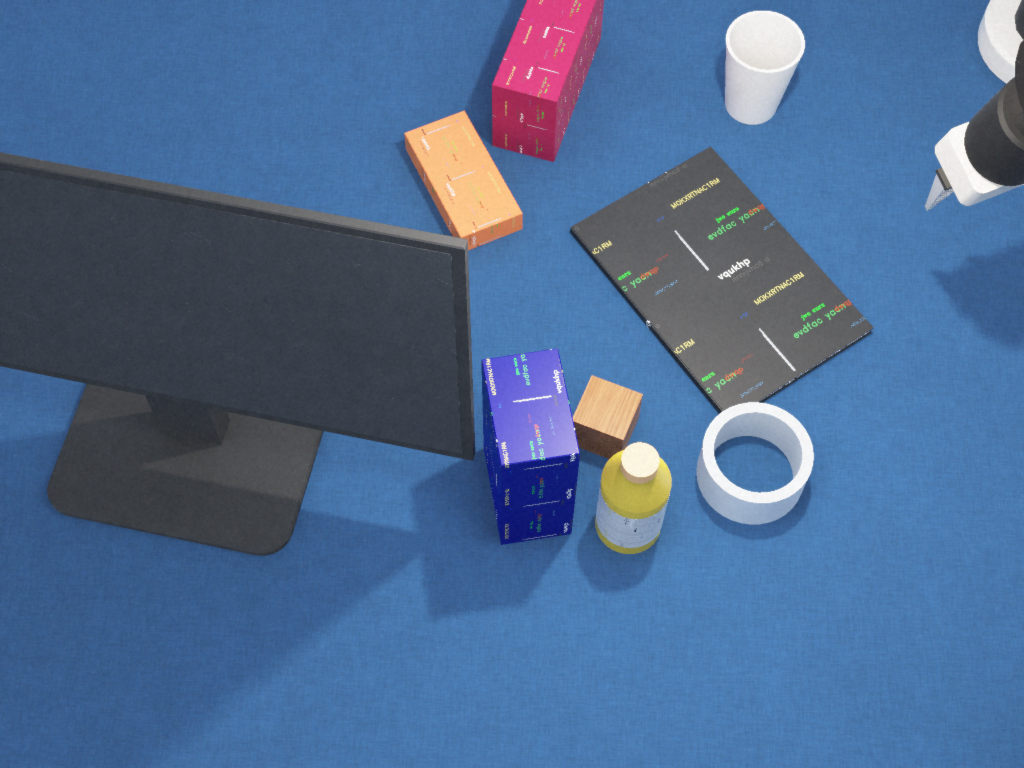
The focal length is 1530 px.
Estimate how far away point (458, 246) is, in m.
0.958
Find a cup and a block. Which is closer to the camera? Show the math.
Cup: pixel (763, 51), depth ≈ 151.1 cm
Block: pixel (606, 417), depth ≈ 132.5 cm
Compare the depths: 132.5 < 151.1
Closer to the camera: block
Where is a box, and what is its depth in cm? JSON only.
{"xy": [544, 74], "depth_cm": 143.4}
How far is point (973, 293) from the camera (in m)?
1.440
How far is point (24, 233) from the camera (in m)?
1.063
